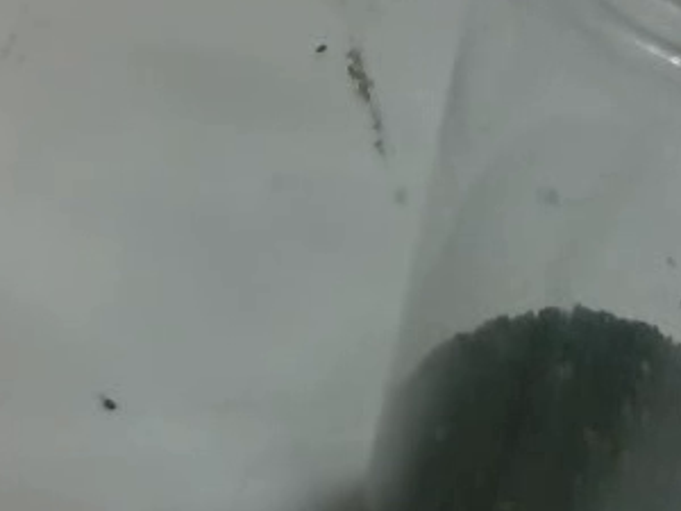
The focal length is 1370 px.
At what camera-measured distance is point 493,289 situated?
0.594 feet

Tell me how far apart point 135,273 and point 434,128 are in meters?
0.092

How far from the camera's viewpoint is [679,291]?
0.165 m

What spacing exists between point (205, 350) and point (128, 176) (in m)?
0.057

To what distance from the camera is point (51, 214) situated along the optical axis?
0.336m

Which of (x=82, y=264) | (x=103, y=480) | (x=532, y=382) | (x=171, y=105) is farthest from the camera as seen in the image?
(x=171, y=105)

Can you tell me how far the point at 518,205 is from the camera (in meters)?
0.168

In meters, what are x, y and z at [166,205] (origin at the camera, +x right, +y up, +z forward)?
(-0.043, 0.012, 0.341)

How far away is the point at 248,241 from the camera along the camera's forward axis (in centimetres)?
33.6

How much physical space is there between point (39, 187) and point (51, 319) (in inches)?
1.61

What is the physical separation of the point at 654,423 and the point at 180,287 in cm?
16.1

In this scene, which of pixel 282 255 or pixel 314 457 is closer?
pixel 314 457

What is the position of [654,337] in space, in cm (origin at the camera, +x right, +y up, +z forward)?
(4.0, -1.0, 17.3)

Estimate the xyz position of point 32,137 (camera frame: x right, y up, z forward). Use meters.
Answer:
(-0.078, 0.030, 0.352)

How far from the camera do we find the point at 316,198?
34.7cm

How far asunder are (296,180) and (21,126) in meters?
0.071

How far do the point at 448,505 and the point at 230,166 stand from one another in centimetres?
15.3

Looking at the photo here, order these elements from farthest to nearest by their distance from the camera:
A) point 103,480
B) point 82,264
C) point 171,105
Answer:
1. point 171,105
2. point 82,264
3. point 103,480

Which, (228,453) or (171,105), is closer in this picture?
(228,453)

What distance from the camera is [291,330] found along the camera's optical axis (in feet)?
1.052

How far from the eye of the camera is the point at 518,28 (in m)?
0.154

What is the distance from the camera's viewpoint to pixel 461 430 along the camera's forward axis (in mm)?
206

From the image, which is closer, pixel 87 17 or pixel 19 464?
pixel 19 464
